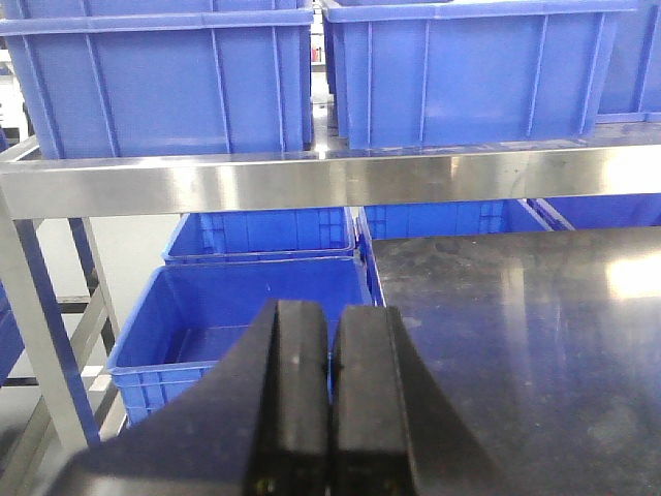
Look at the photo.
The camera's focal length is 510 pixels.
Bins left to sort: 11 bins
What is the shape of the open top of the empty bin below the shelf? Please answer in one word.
Rectangular
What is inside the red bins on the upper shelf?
The bins are blue, not red.
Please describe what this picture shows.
The picture shows blue plastic bins on and beneath a metal shelf, with the dark fingers of a gripper in the foreground.
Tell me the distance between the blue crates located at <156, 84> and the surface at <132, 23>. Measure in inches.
2.7
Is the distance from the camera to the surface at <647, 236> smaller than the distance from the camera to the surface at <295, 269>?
Yep
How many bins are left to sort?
There are 11 bins left to sort.
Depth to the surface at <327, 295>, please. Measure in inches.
43.1
